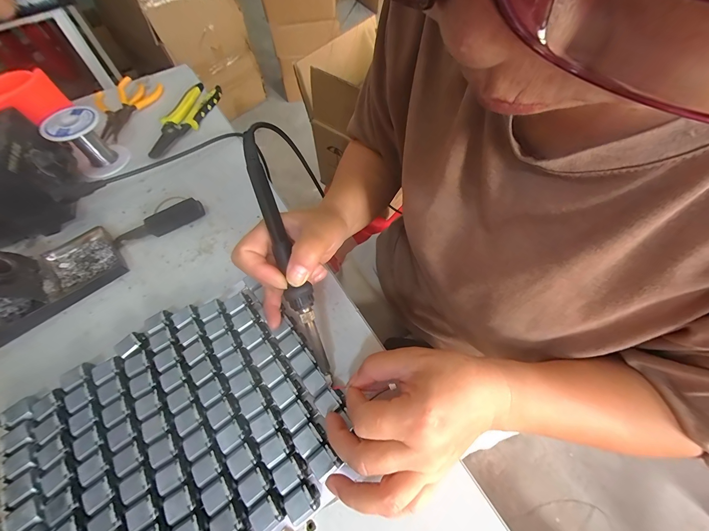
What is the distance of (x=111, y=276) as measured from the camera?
12.61 inches

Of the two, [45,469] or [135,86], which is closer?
[45,469]

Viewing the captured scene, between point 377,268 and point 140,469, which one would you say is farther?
point 377,268

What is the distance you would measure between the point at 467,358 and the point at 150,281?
12.80 inches

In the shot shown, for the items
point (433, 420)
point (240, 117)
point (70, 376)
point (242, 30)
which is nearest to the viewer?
point (433, 420)

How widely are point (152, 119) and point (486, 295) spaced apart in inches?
21.48

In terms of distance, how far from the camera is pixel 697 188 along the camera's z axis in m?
0.139

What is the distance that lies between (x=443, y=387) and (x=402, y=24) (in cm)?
27.2

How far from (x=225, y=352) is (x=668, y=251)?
12.44 inches

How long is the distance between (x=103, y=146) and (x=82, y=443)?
36.5 centimetres

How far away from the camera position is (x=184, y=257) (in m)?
0.337

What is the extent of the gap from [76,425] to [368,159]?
0.369 meters

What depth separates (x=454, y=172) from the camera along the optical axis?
0.768 ft

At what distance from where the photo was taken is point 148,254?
13.47 inches

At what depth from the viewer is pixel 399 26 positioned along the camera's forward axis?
23.4cm

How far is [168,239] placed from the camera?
35.0 centimetres

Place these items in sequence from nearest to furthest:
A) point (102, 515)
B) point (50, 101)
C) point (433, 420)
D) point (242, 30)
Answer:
point (433, 420) → point (102, 515) → point (50, 101) → point (242, 30)

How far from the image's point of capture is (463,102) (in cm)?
21.0

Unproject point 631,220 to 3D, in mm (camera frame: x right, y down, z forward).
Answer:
(148, -24, 160)

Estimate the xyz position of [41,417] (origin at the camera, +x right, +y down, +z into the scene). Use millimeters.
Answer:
(-258, 126, 247)

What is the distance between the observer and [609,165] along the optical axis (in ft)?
0.519

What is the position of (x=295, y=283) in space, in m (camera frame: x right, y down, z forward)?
(-0.045, 0.013, 0.228)
